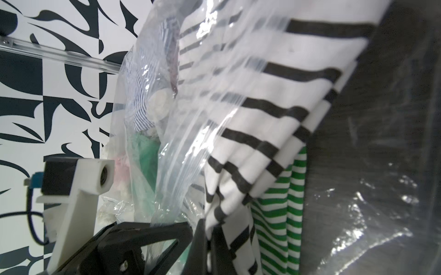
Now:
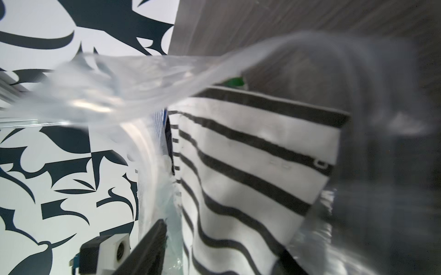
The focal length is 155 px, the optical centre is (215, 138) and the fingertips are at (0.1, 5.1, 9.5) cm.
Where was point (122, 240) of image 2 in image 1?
[106, 162]
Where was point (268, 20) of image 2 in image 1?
out of view
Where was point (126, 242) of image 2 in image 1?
[110, 168]
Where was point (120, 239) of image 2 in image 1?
[105, 161]
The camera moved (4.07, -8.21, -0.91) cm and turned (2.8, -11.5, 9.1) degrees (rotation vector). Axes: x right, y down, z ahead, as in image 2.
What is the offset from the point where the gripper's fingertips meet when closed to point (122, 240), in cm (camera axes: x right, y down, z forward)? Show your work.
In image 1: (106, 162)
Lens distortion: small, but non-square pixels can throw off triangulation
Depth by eye ≈ 19.9 cm
Right of the camera ≈ -12.1 cm
Down from the camera ≈ 12.3 cm
Offset = (right, down, depth) − fingertips = (-12.1, 12.3, 19.9) − (0.1, 5.1, 9.5) = (-12.2, 7.2, 10.4) cm
Is that point where the fingertips would close? no
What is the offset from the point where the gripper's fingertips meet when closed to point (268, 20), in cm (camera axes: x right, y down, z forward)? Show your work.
In image 1: out of view, so can't triangulate
Depth by eye ≈ 10.2 cm
Right of the camera ≈ 3.5 cm
Down from the camera ≈ -7.3 cm
Offset = (right, down, depth) − fingertips = (3.5, -7.3, 10.2) − (0.1, 5.1, 9.5) = (3.4, -12.4, 0.7) cm
Is that point where the fingertips would close? no
